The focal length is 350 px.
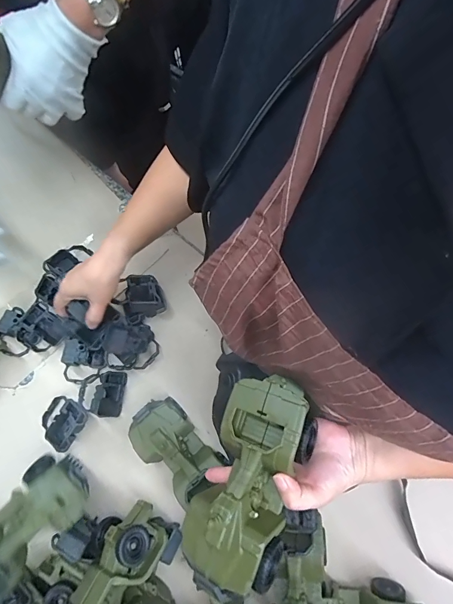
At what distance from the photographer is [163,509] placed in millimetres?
554

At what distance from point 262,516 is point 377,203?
290 millimetres

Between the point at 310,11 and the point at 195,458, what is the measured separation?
0.525 meters

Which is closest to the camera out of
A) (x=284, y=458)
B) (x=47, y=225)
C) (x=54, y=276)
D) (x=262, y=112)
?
(x=262, y=112)

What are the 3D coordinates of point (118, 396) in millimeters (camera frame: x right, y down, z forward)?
(-175, 153, 573)

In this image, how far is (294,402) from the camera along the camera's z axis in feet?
1.072

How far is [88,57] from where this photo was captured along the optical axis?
44.0 centimetres

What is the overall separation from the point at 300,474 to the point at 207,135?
0.313 metres

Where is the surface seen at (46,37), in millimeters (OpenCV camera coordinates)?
(-203, -299, 401)

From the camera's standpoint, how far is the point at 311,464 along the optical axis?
1.138 feet

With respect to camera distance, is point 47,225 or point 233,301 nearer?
point 233,301

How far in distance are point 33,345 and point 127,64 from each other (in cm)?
48.4

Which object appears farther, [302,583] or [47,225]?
[47,225]

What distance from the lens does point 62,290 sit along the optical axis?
47.9 centimetres

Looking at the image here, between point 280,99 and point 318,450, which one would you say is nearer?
point 280,99

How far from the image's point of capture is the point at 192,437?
557 mm

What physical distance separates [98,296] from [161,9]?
0.439 metres

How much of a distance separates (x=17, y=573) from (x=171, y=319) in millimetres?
387

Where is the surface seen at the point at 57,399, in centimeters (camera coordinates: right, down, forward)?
(-27.7, 16.0, 57.9)

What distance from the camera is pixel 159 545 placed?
1.588ft

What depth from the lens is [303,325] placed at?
8.70 inches

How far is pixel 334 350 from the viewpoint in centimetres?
21.2

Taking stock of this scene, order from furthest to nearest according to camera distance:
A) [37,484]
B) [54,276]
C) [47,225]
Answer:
1. [47,225]
2. [54,276]
3. [37,484]
